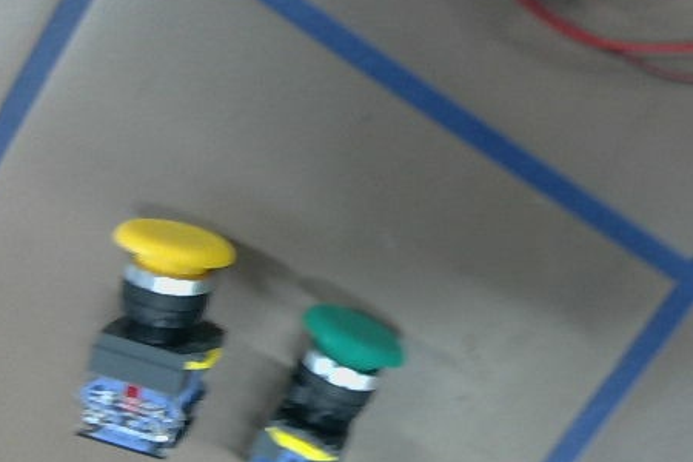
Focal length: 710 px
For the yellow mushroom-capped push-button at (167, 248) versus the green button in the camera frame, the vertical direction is up.
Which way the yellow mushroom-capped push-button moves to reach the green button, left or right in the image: right.
